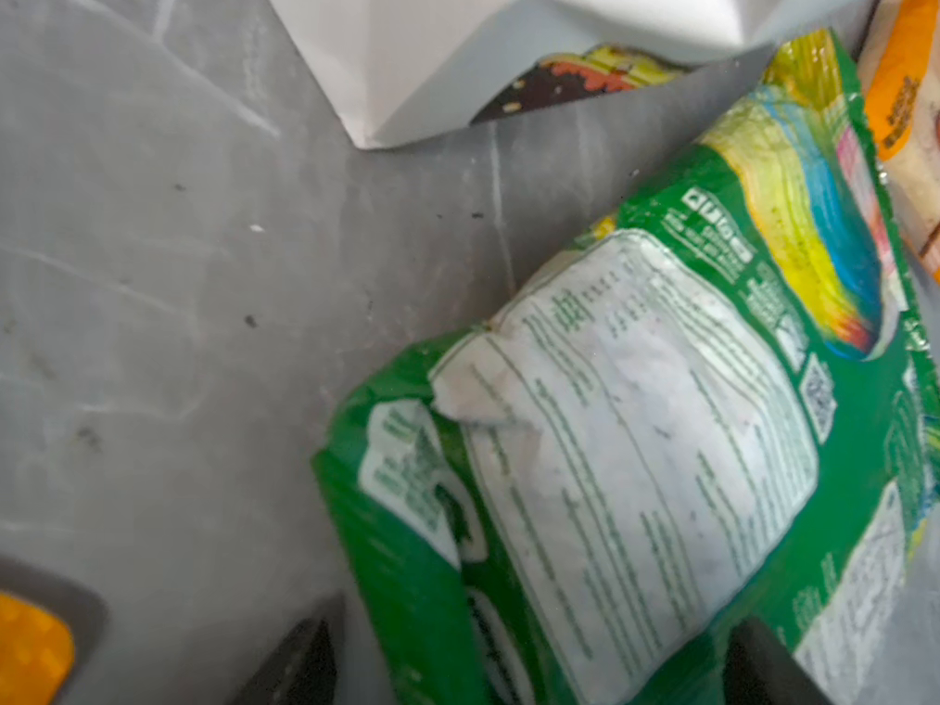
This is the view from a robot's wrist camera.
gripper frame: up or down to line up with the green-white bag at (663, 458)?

Up

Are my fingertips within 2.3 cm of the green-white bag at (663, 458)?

No

